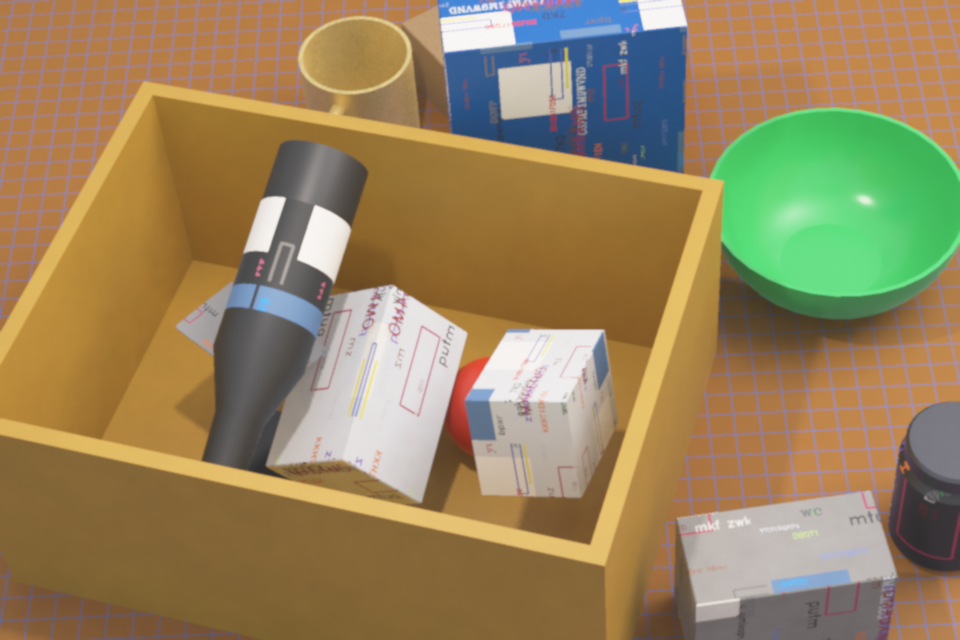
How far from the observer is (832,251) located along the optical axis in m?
1.51

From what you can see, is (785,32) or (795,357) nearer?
(795,357)

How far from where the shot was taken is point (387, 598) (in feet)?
4.08

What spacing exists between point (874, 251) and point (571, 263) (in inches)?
9.38

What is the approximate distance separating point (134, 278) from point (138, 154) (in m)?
0.09

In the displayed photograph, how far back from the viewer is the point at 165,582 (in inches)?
51.61

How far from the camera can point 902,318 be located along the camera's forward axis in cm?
146.9

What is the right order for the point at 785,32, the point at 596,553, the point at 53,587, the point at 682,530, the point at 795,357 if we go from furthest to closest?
the point at 785,32 → the point at 795,357 → the point at 53,587 → the point at 682,530 → the point at 596,553

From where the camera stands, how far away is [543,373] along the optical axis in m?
1.27

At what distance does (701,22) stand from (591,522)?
49.3 cm

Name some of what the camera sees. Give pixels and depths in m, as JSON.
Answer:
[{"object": "box", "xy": [542, 413], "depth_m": 1.245}]

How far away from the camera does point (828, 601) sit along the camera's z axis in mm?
1243

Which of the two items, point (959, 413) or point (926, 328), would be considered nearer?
point (959, 413)

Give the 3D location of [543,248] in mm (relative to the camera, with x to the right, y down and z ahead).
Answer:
(43, -48, 1414)

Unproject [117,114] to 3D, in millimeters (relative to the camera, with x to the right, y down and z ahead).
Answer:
(-285, -161, 1649)

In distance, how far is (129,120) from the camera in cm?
139.8

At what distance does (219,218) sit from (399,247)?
0.14 metres

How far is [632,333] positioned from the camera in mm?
1455
